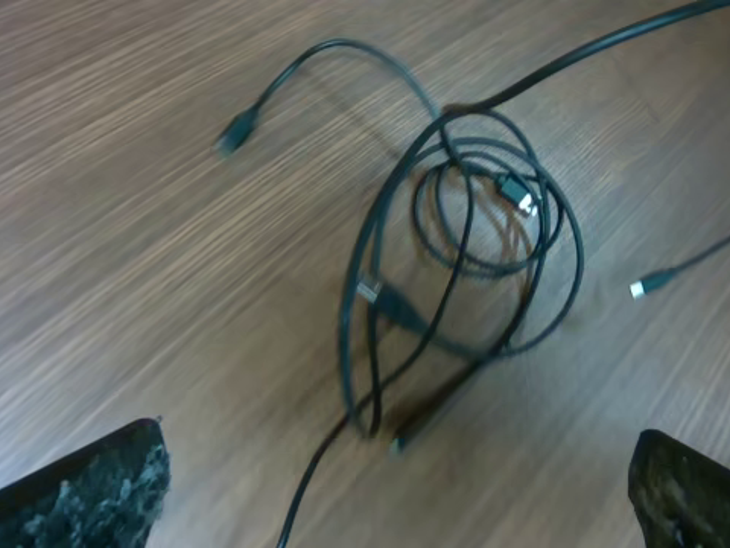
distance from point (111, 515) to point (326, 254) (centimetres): 19.7
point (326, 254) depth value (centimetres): 27.2
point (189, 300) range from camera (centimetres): 24.8
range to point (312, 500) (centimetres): 24.3
